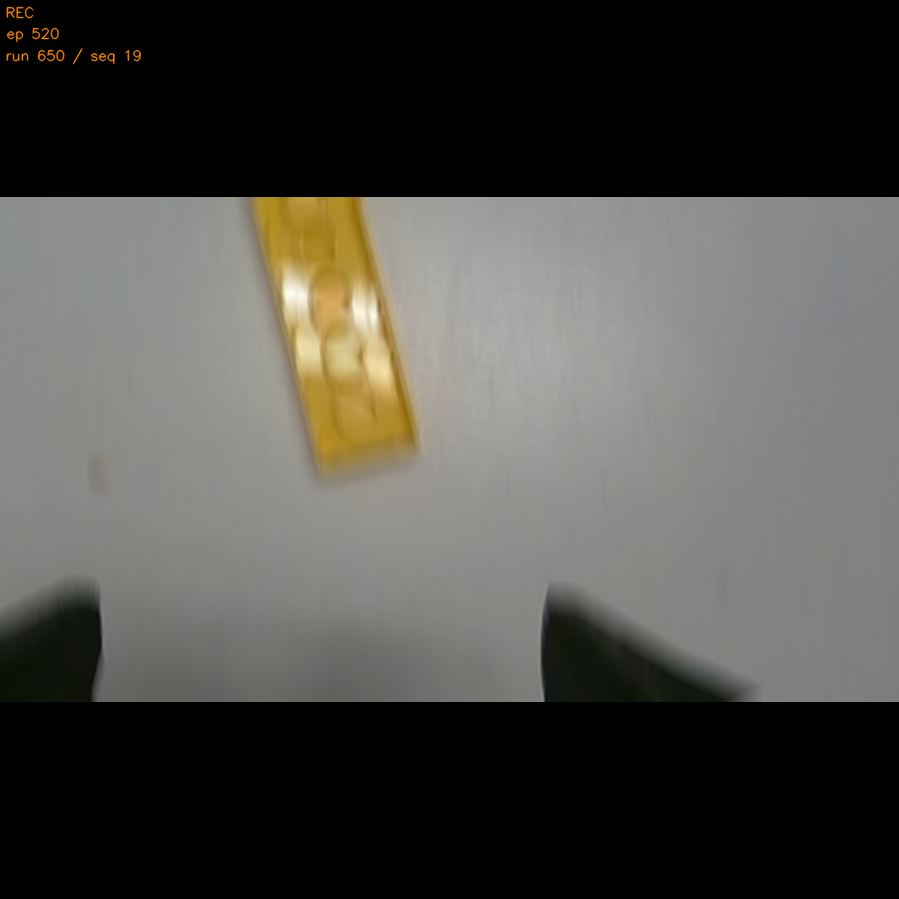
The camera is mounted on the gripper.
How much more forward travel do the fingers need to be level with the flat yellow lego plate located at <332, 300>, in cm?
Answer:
Around 12.1 centimetres forward.
